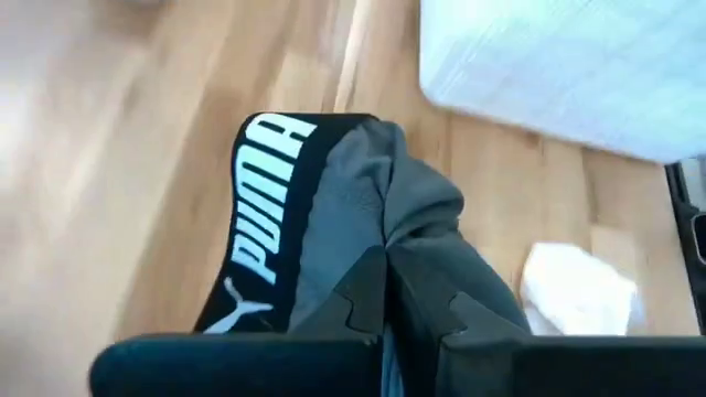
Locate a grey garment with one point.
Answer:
[419, 221]

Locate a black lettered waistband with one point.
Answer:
[265,210]

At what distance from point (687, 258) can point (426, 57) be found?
0.276 meters

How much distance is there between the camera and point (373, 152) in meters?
0.119

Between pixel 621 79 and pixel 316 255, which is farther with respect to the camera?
pixel 621 79

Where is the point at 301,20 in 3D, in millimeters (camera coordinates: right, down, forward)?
(-42, -143, 280)

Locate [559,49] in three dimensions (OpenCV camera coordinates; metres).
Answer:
(0.120, -0.089, 0.207)

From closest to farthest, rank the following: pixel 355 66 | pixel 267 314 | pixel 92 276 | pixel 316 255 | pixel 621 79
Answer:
pixel 316 255 → pixel 267 314 → pixel 92 276 → pixel 621 79 → pixel 355 66

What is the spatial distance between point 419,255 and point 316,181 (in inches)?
1.75

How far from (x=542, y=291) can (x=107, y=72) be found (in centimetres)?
31.9

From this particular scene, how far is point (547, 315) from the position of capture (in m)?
0.236

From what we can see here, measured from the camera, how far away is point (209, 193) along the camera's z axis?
216 mm

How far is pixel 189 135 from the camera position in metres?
0.225

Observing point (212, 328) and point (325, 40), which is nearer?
point (212, 328)

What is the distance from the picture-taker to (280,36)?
10.60 inches

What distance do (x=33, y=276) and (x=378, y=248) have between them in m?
0.187

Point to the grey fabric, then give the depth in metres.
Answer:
(403, 238), 0.107 metres

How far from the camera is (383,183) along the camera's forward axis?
11.3 cm

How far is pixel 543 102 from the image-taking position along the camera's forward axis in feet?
0.841

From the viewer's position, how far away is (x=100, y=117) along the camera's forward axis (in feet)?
0.703
